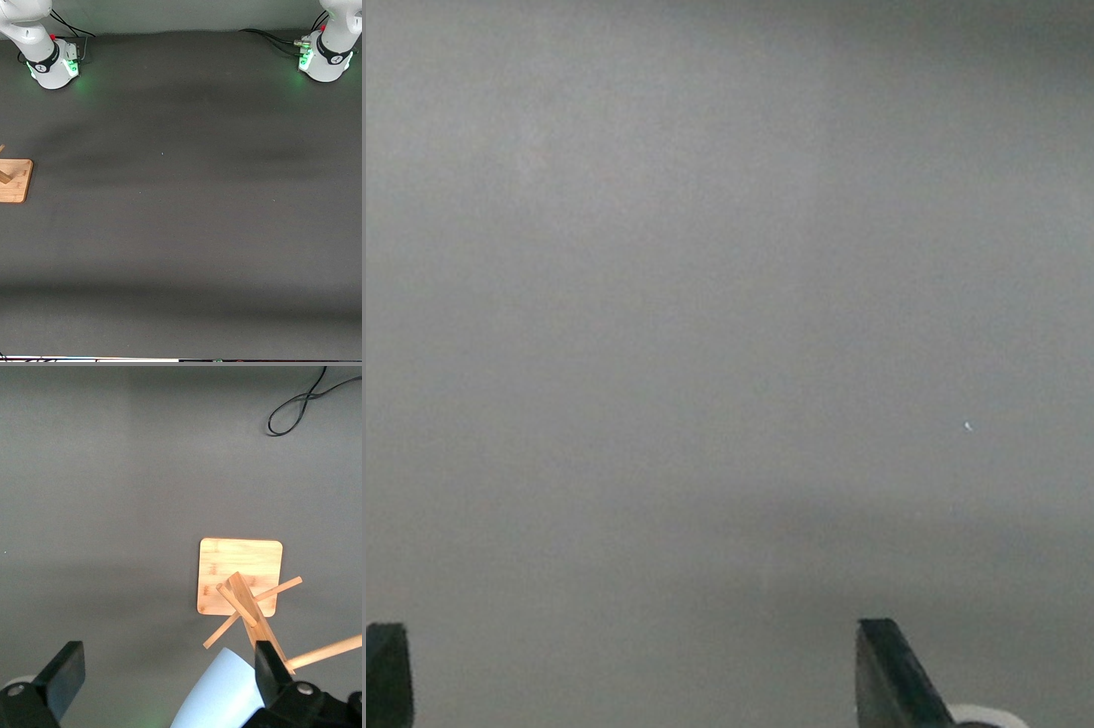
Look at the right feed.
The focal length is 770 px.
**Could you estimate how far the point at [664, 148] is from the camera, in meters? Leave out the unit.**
0.56

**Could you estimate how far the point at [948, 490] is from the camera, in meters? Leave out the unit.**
0.60

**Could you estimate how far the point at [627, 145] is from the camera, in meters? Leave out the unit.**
0.56

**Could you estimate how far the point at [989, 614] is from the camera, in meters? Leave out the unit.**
0.61

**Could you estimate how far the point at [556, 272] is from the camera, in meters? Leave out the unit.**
0.57

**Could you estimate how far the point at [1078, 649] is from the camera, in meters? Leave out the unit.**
0.61

